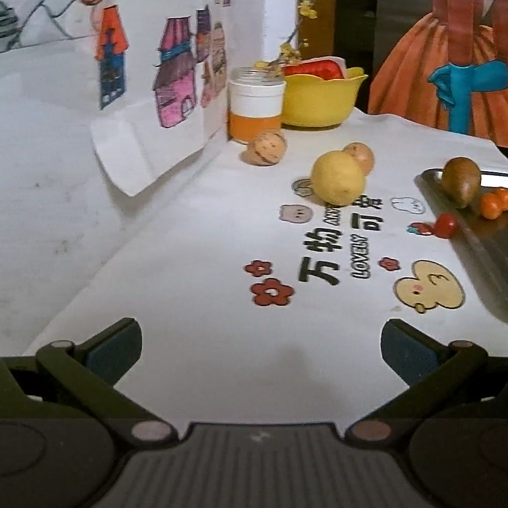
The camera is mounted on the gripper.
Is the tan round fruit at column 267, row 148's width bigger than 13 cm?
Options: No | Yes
No
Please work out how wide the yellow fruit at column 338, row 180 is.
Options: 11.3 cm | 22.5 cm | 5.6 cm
5.6 cm
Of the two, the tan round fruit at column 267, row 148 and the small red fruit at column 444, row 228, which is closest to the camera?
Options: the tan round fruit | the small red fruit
the small red fruit
